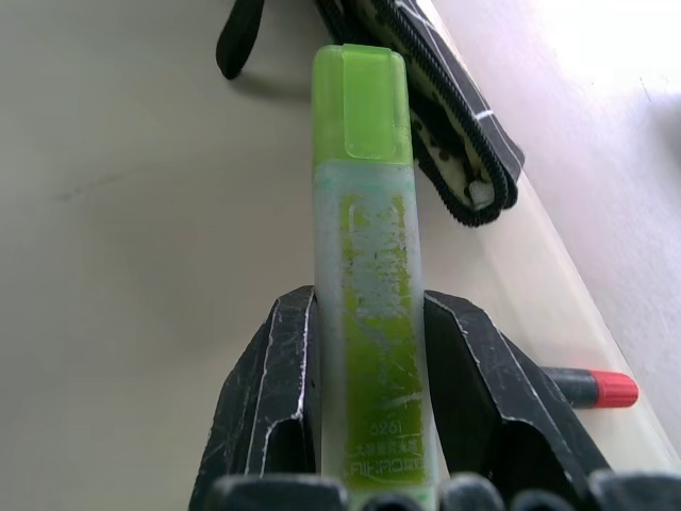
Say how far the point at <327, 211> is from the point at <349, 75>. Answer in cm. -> 3.5 cm.
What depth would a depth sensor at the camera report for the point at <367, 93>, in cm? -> 10.1 cm.
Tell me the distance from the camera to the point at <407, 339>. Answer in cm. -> 8.6 cm.
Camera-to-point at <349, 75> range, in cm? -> 10.1 cm.
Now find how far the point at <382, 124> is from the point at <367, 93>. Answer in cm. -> 0.9 cm.
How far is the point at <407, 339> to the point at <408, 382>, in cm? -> 0.9 cm.
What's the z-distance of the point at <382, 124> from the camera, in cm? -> 9.9 cm.
